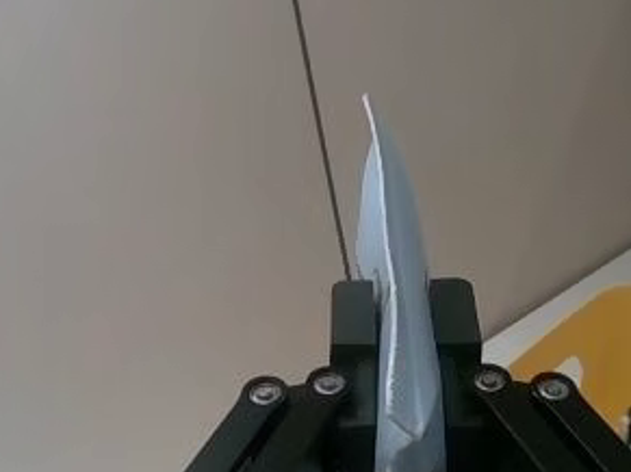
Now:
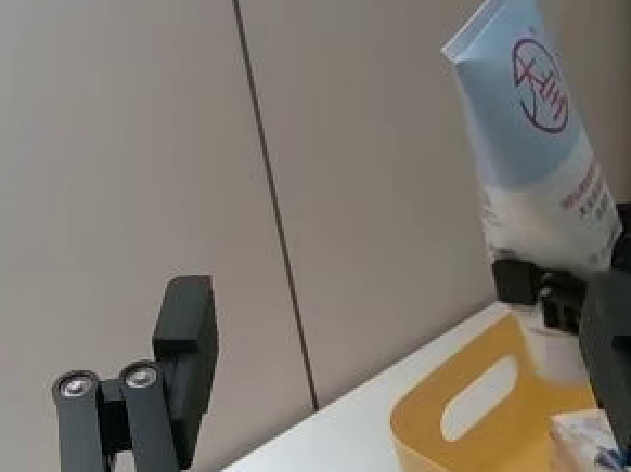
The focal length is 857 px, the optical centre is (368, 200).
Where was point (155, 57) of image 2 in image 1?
[215, 57]
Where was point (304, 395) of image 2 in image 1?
hidden
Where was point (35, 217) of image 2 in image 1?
[99, 219]
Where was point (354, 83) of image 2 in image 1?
[410, 80]
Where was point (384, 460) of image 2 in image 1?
hidden
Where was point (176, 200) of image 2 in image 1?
[236, 200]
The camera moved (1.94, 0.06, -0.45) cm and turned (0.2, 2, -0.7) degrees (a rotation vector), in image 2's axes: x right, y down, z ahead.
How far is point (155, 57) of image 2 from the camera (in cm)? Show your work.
Same point in image 1: (215, 57)
Lens distortion: small
Corrected for the turn = (215, 57) rotated by (-0.2, -2, 0.7) degrees = (186, 57)
Disparity in x = 186 - 155 = 31 px
Pixels from centre = 186 - 368 = -182 px
Depth = (focal length × move right - pixels from centre × move ahead) / disparity = (857 × 1.94 - (-182) × (-0.45)) / 31 = (1662.58 - 81.9) / 31 = 1580.68 / 31 = 51.0 cm
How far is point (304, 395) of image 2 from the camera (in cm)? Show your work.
Same point in image 1: hidden, so can't triangulate
Estimated depth ≈ 67.4 cm
